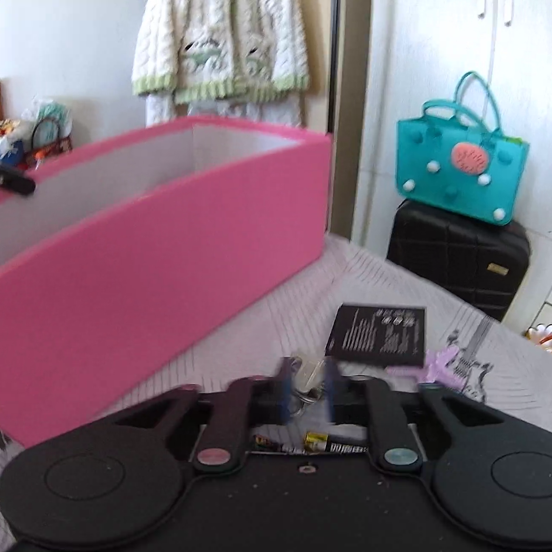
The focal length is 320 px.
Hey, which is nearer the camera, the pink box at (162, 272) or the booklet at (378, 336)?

The pink box

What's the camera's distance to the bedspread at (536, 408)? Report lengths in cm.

About 16.6cm

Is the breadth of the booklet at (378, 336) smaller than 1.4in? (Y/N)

N

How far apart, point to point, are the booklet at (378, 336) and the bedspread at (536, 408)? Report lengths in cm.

About 12.9cm

